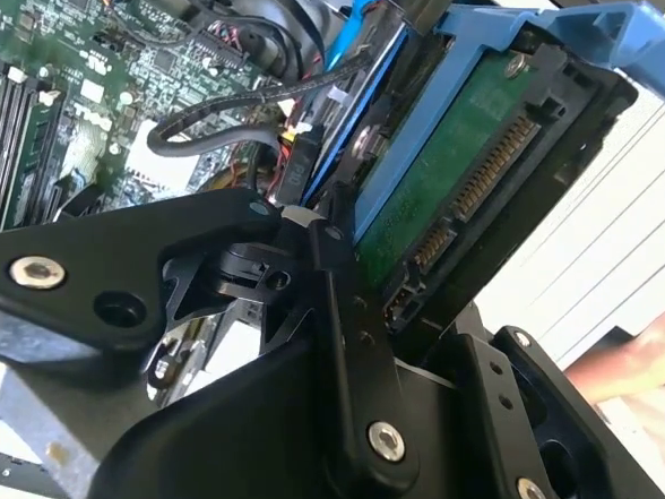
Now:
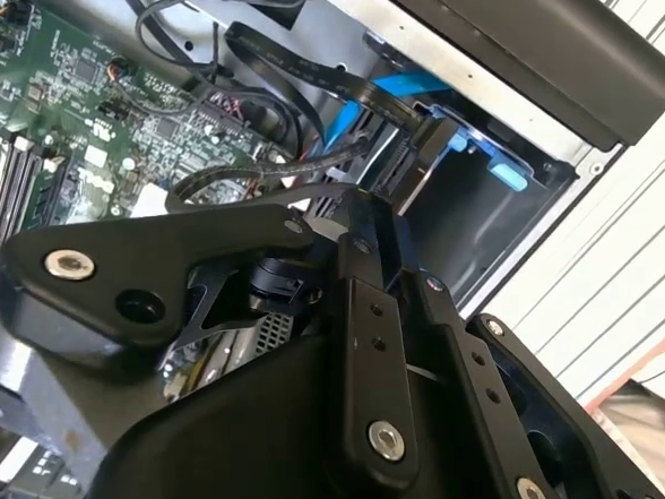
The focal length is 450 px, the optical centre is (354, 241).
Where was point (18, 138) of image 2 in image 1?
[12, 69]
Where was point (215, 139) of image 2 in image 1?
[213, 72]
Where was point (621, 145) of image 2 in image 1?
hidden
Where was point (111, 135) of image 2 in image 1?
[107, 68]
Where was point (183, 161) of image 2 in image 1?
[181, 96]
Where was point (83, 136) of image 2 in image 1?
[78, 69]
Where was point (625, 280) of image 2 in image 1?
[628, 223]
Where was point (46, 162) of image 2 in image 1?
[42, 94]
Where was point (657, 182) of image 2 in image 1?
[664, 121]
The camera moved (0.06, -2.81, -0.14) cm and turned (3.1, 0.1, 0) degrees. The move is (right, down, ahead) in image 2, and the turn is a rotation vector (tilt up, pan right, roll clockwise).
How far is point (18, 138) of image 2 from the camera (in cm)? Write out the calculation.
Match in image 1: (12, 69)
Lens distortion: small
Corrected for the turn = (12, 69) rotated by (-3.1, -0.1, 0) degrees = (17, 96)
Disparity in y = 96 - 138 = -42 px
Pixels from centre = 96 - 241 = -145 px
Depth = (focal length * move down - pixels from centre * move ahead) / disparity = (450 * (-2.81) - (-145) * (-0.14)) / (-42) = (-1264.5 - 20.3) / (-42) = -1284.8 / (-42) = 30.6 cm
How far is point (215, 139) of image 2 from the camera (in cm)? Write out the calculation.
Match in image 1: (213, 72)
Lens distortion: small
Corrected for the turn = (213, 72) rotated by (-3.1, -0.1, 0) degrees = (215, 99)
Disparity in y = 99 - 139 = -40 px
Pixels from centre = 99 - 241 = -142 px
Depth = (focal length * move down - pixels from centre * move ahead) / disparity = (450 * (-2.81) - (-142) * (-0.14)) / (-40) = (-1264.5 - 19.88) / (-40) = -1284.38 / (-40) = 32.1 cm
